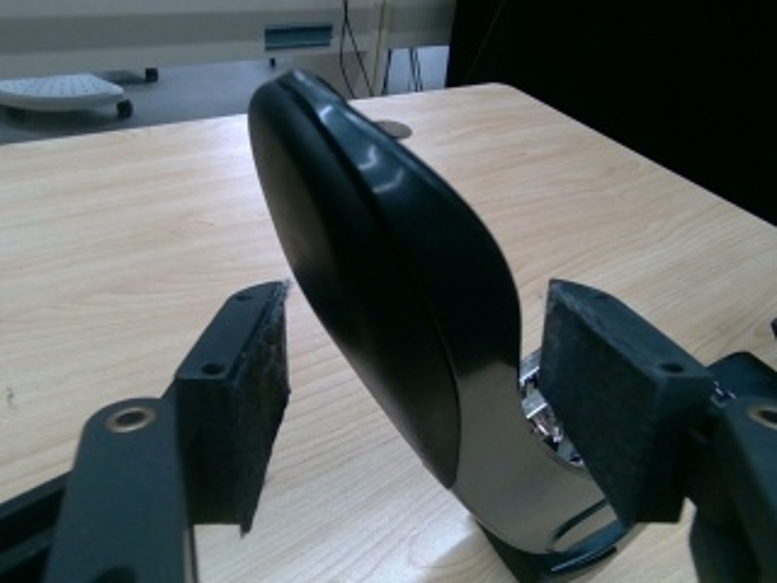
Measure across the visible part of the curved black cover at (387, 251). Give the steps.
Real size ≈ 5.7 cm
Edges: (268, 83), (478, 381)
Size in the image = √((478 - 268)² + (381 - 83)²) = 365 px
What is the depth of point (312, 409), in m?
0.293
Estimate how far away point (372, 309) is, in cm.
7.8
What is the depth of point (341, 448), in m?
0.277
